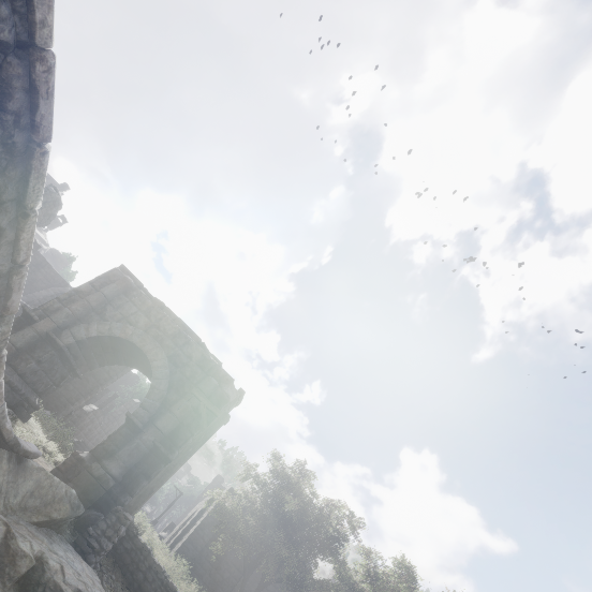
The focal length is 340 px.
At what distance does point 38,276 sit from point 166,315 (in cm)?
2753

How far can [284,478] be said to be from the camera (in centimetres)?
1906

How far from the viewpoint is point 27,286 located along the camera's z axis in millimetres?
33300

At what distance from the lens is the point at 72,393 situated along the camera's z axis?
21.5 metres

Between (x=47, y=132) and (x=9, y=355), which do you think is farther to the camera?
(x=9, y=355)

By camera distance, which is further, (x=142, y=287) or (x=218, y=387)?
(x=142, y=287)

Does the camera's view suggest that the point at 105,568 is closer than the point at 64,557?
No

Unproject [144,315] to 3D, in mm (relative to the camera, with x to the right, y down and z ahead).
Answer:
(-6160, 876, 14253)

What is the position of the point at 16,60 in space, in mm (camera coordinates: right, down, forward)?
(-1942, -1625, 2585)

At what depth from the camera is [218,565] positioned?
76.8 feet

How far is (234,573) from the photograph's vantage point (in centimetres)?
2350

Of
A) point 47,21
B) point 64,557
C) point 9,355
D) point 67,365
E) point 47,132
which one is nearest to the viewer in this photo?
point 47,21

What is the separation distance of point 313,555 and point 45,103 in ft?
74.5

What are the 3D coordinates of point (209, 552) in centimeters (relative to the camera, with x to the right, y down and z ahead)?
(-611, 1823, 2362)

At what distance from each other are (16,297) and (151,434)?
9.07 metres

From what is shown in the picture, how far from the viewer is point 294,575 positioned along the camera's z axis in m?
17.3

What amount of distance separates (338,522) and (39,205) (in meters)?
19.6

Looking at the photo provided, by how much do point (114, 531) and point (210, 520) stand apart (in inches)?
752

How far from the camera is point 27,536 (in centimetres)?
554

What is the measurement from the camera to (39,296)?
28.1 metres

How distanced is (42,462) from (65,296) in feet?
19.8

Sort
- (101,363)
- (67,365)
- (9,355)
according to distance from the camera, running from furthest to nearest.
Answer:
(101,363) > (67,365) > (9,355)

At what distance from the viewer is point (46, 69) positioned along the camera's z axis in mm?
2706
